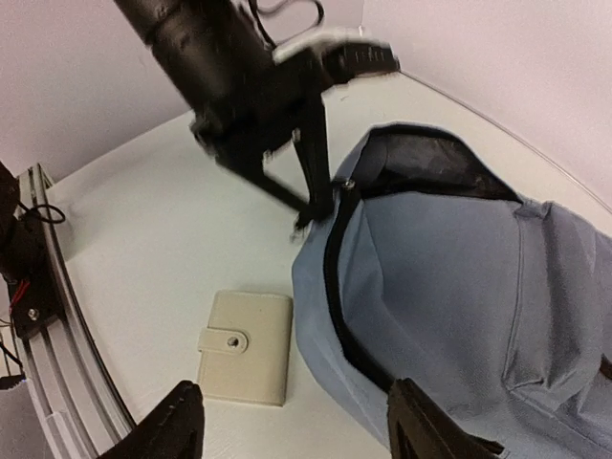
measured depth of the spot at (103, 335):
28.9 centimeters.
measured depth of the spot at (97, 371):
25.9 centimeters.
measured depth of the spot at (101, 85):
41.3 centimeters.
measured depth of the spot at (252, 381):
25.8 centimeters.
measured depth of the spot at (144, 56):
43.5 centimeters.
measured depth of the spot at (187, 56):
14.8 centimeters.
